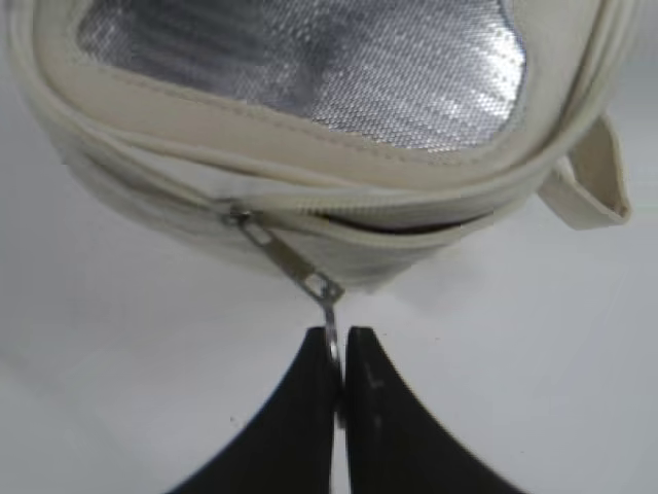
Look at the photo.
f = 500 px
### How far is the spot at pixel <73, 377> from the spot at pixel <577, 356> (inches)? Digits only.
9.3

### Let me know the depth of the spot at pixel <125, 343>. Use inches. Digits only.
9.4

### please estimate depth for the spot at pixel <621, 343>
Use inches. Digits only.
9.7

